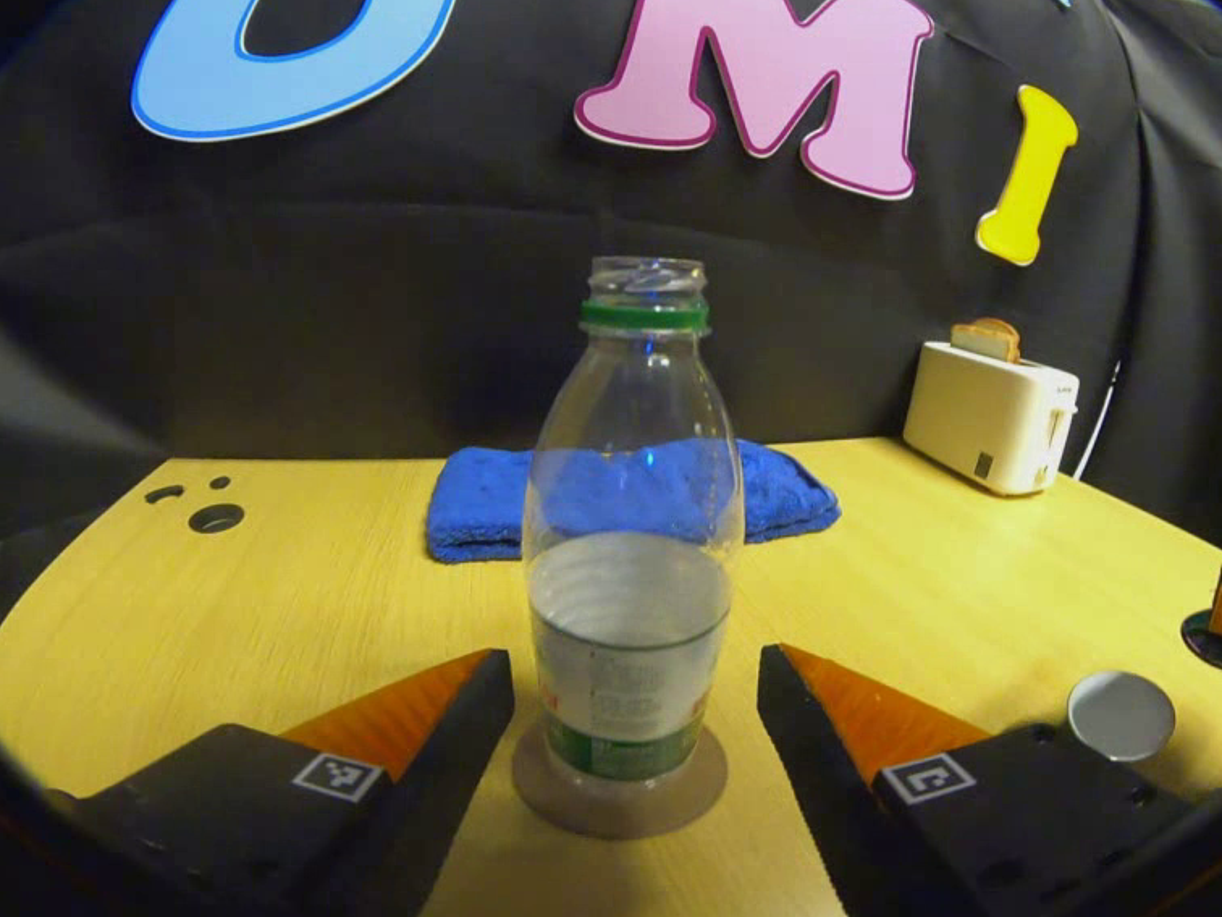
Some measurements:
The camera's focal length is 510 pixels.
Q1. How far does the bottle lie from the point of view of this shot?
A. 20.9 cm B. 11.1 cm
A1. B

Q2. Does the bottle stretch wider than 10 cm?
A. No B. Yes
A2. A

